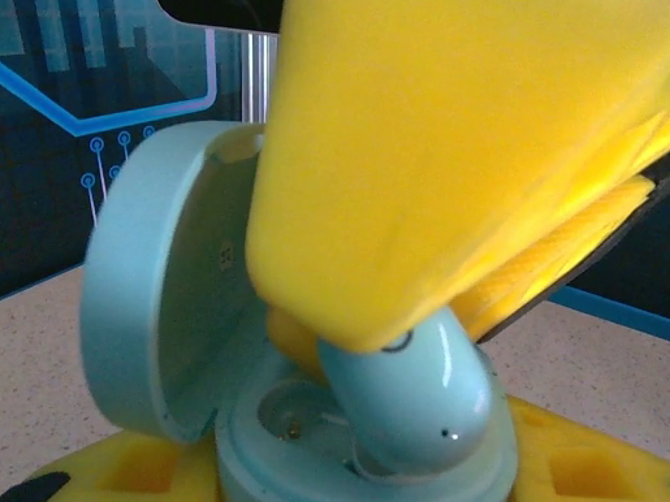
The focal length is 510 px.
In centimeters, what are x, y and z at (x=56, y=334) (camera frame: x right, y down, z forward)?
(-26.2, 7.9, 48.9)

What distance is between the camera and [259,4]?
12.0 centimetres

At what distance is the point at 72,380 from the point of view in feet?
1.436

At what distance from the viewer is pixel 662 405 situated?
17.38 inches

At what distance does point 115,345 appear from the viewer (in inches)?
1.98

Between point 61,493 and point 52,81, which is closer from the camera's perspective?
point 61,493

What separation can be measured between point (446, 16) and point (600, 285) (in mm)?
663

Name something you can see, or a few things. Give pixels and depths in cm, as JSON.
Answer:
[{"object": "pale blue earbud", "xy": [409, 392], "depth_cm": 4.5}, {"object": "pale blue charging case", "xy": [361, 481], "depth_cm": 5.3}]

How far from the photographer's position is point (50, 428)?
39.2 centimetres

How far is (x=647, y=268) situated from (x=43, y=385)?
63.1 cm

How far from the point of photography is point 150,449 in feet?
0.227

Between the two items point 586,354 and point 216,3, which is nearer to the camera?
point 216,3

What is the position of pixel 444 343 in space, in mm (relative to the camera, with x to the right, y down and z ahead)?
(10, 8, 45)

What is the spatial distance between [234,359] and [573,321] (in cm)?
55.7

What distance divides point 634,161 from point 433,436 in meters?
0.033

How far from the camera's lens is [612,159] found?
1.76 inches

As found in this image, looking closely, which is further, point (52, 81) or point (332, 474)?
point (52, 81)

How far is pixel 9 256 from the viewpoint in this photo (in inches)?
21.87
